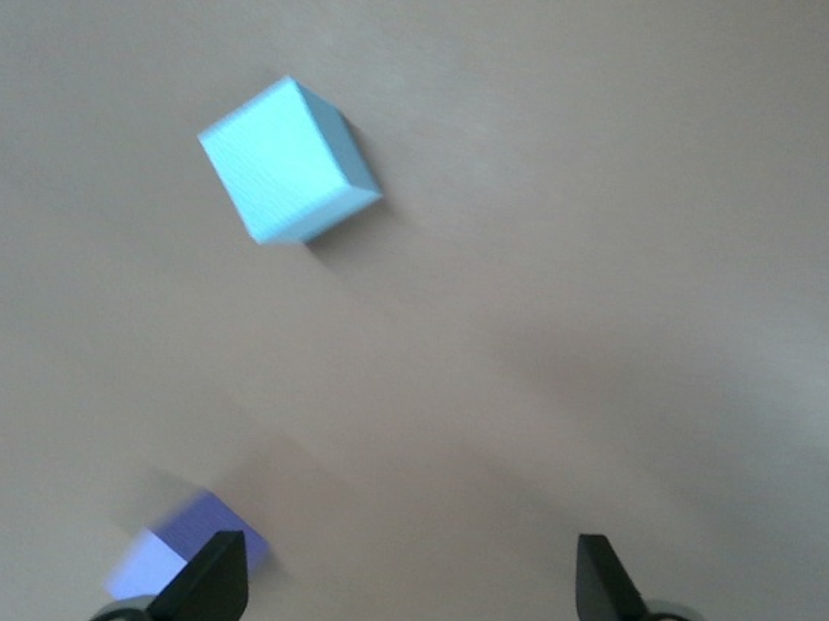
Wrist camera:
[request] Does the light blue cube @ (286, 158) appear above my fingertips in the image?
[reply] yes
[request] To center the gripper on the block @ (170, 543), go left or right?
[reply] left
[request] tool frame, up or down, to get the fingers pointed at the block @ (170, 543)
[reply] down
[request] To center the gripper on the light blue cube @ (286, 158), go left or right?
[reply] left
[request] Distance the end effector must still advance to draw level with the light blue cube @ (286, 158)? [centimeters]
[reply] 13.1
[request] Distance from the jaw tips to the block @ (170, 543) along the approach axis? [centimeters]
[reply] 17.5
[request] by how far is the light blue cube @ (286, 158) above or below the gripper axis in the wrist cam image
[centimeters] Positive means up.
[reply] 15.0
